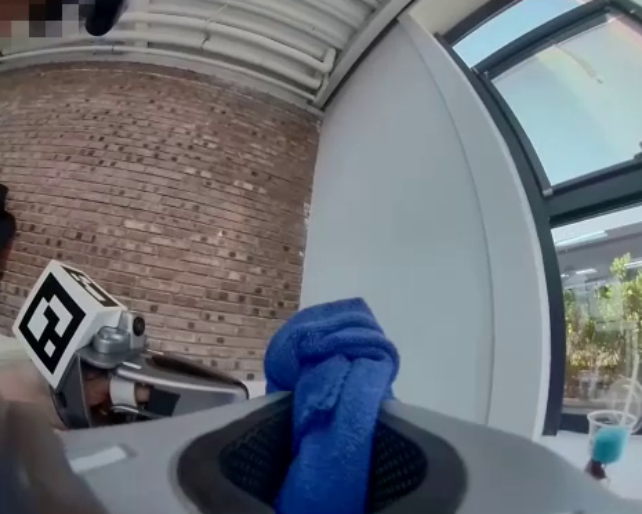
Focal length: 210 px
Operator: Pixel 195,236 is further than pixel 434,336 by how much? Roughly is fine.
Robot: 61 centimetres
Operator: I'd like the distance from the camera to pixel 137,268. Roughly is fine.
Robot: 87 centimetres
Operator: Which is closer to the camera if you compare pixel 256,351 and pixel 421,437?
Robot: pixel 421,437
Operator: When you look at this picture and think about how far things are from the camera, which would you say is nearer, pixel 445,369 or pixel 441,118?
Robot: pixel 445,369
